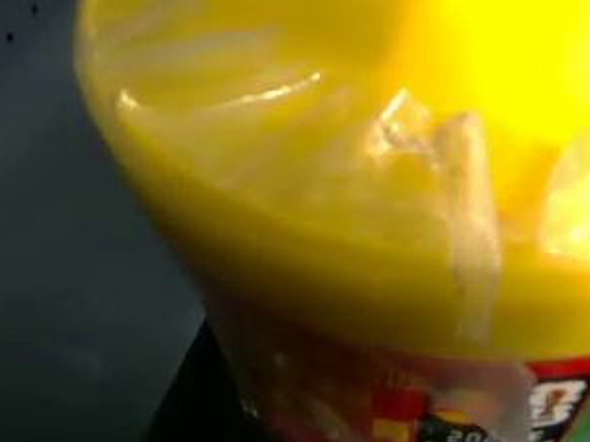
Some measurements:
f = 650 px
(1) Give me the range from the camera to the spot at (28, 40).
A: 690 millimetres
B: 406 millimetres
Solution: B
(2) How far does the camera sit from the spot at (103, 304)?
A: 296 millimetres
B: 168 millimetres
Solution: A
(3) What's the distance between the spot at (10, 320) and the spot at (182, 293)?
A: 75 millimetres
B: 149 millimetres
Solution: A
